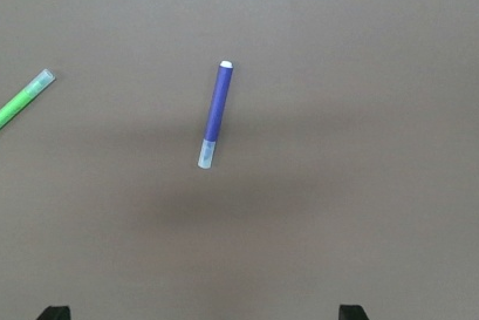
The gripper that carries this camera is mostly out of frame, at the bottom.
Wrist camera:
lateral and vertical fingertip move to the purple pen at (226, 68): 1 mm right, then 118 mm up.
the purple pen offset from the fingertips along pointing direction: 372 mm.
